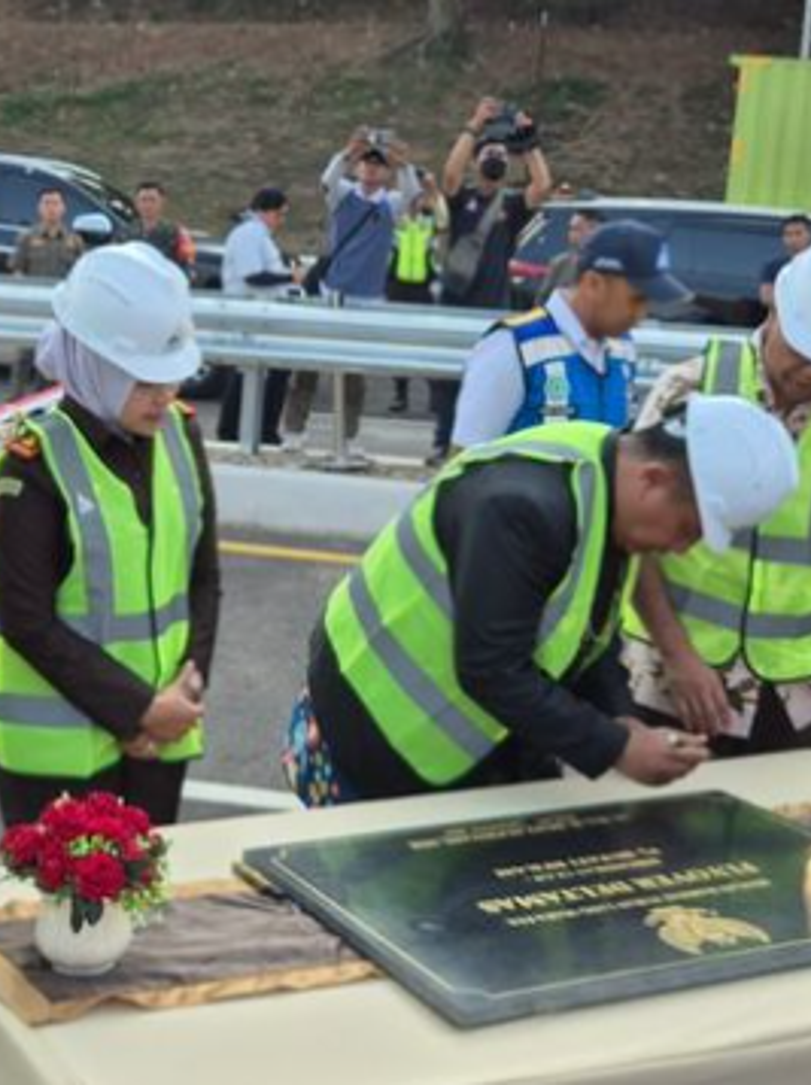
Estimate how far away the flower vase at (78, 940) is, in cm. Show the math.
Edge pixels: (32, 935), (134, 935)
Actual size ≈ 14.0 cm
Size in pixels = 134 - 32 = 102 px
Focal length ≈ 2060 px
Distance from the camera = focal length · actual size / size in pixels = 2060 · 14.0 / 102 = 282.7 cm
